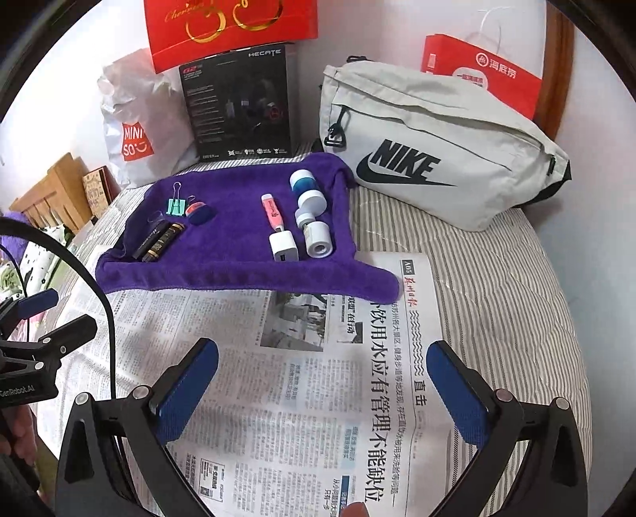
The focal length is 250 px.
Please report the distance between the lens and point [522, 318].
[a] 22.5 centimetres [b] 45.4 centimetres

[a]

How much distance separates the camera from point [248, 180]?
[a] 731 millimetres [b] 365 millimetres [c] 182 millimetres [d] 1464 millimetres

[b]

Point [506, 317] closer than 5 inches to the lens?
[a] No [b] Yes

[a]

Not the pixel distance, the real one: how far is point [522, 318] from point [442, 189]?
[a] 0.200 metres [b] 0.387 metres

[a]

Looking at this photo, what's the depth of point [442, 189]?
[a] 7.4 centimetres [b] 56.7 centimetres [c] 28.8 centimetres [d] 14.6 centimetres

[c]

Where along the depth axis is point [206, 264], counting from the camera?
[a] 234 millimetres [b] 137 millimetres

[a]

